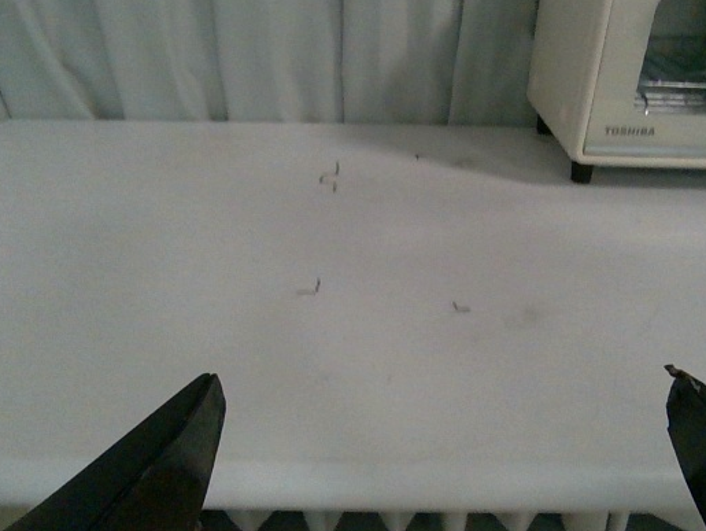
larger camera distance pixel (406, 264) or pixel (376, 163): pixel (376, 163)
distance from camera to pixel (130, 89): 661 mm
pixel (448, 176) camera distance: 561 mm
